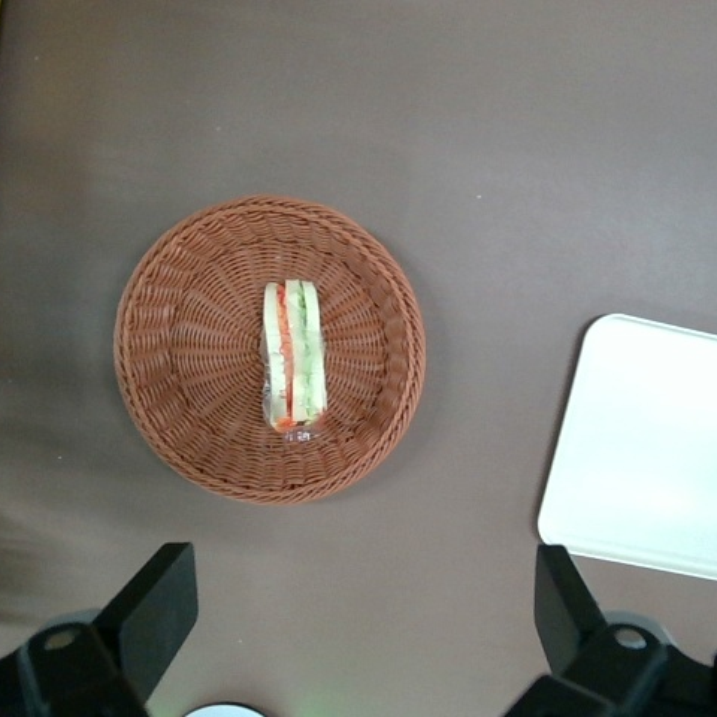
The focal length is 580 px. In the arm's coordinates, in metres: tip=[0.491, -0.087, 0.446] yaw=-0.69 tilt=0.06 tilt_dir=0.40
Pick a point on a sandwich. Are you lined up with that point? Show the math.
Sandwich: pixel (292, 357)
Where the gripper would land: (388, 369)
Error right in the image ≈ -0.084 m
Error up in the image ≈ 0.020 m
Image right, in the arm's axes = (cos(yaw), sin(yaw)) = (cos(-0.69), sin(-0.69)) = (0.771, -0.637)
Image up, in the arm's axes = (-sin(yaw), cos(yaw)) = (0.637, 0.771)
Move = error right × image right + error up × image up = -0.084 × (0.771, -0.637) + 0.020 × (0.637, 0.771) = (-0.052, 0.069) m
New position = tip + move = (0.491, -0.087) + (-0.052, 0.069) = (0.439, -0.018) m
Length of the move = √((-0.052)² + 0.069²) = 0.086 m
Lined up (within 0.02 m)? 0.086 ≥ 0.02, so no
